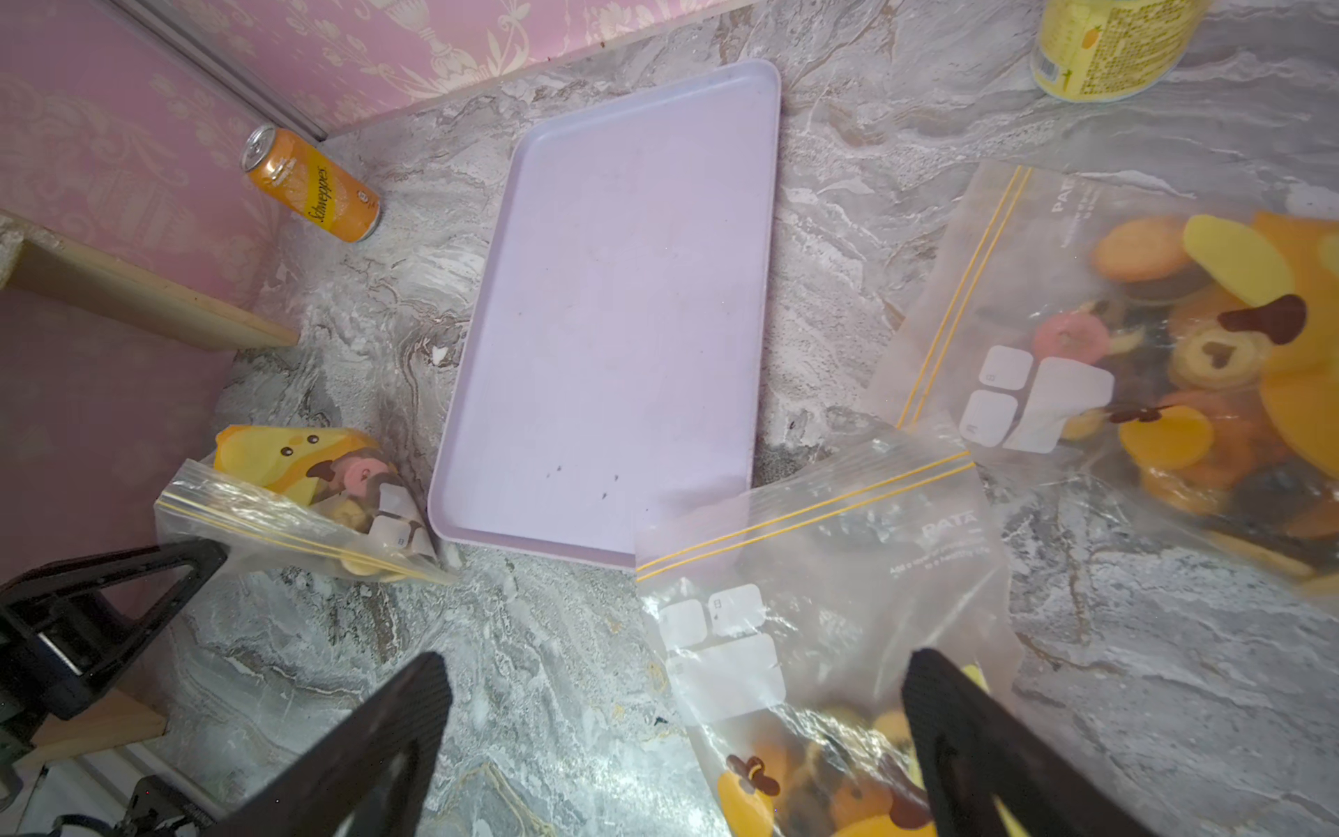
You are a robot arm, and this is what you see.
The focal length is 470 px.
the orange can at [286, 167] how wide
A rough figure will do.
Best guess: 6 centimeters.
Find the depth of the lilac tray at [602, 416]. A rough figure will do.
Close to 36 centimeters.
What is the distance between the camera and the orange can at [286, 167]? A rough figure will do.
Approximately 47 centimeters.
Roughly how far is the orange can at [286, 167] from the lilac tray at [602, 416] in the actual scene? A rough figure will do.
I get 42 centimeters.
